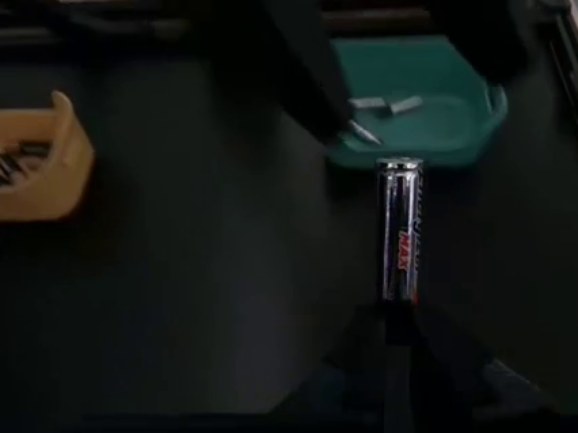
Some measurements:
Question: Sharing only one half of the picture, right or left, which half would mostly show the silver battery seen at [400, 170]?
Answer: Right.

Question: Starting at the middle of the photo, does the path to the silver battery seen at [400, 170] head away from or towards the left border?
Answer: Away from.

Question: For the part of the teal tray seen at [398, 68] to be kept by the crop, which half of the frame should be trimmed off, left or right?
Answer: Left.

